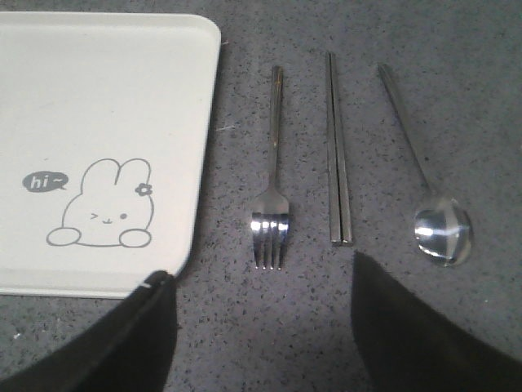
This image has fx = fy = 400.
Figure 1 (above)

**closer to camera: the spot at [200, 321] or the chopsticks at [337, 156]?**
the spot at [200, 321]

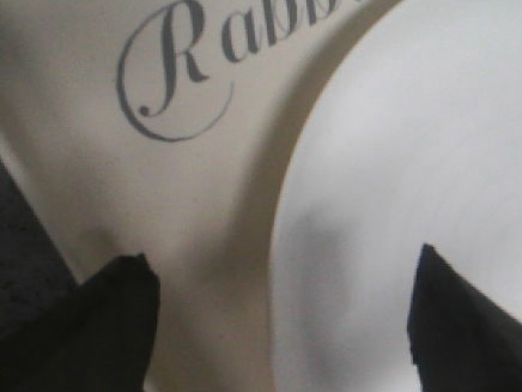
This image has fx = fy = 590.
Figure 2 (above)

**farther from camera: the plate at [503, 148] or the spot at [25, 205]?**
the plate at [503, 148]

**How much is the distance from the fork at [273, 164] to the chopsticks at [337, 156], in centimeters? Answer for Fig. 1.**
4.7 cm

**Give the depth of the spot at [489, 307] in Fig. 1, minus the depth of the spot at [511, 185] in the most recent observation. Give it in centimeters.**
6.3 cm

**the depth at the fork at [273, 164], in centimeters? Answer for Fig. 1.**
29.1 cm

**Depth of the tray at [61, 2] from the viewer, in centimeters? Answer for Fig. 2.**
14.5 cm

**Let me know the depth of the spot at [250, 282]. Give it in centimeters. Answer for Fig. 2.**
15.1 cm

